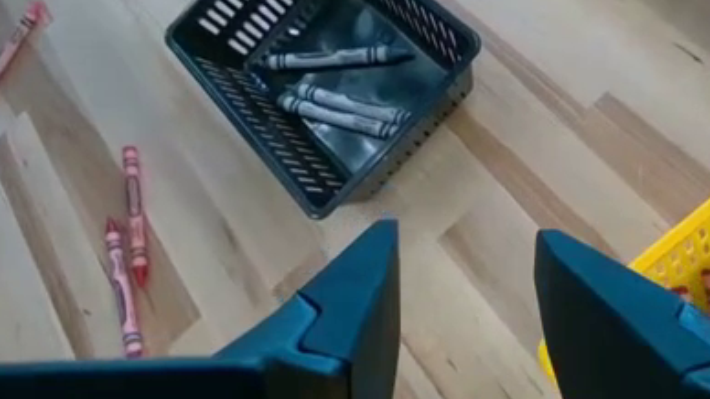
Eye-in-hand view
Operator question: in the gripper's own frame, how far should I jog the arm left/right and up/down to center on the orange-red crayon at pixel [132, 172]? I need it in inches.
You'd move 8.0in left and 3.7in down.
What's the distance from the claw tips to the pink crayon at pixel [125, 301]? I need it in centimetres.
My estimate: 32.4cm.
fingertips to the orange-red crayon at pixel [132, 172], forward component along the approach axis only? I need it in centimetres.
25.8cm along the approach axis.
